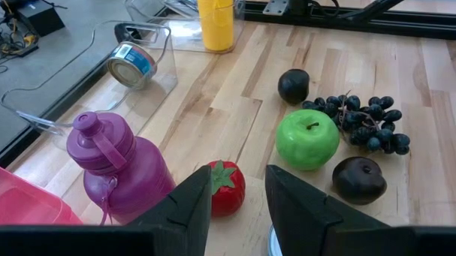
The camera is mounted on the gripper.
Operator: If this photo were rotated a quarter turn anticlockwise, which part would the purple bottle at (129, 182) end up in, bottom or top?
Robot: bottom
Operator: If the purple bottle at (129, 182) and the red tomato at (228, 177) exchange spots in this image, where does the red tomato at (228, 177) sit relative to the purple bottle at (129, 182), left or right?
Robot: left
